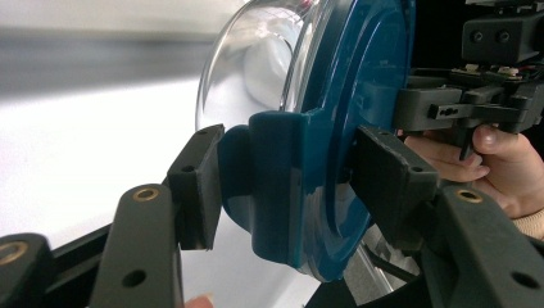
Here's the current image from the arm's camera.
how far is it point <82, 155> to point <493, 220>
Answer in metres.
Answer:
0.222 m
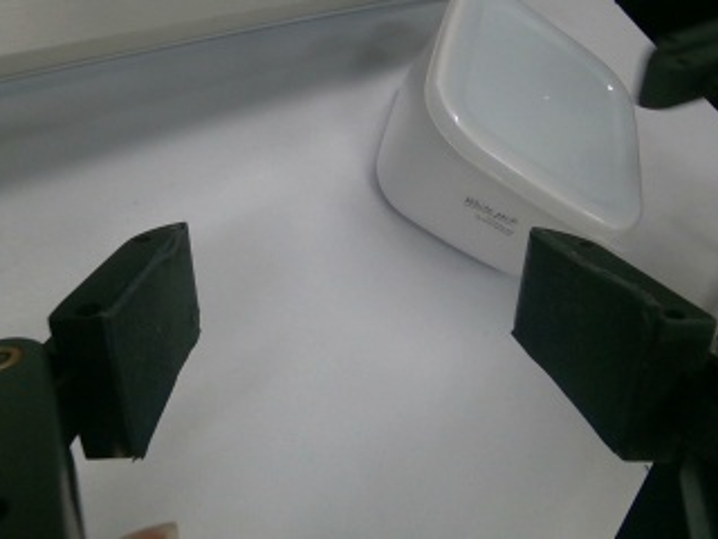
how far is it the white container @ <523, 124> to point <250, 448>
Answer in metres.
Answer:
0.169 m
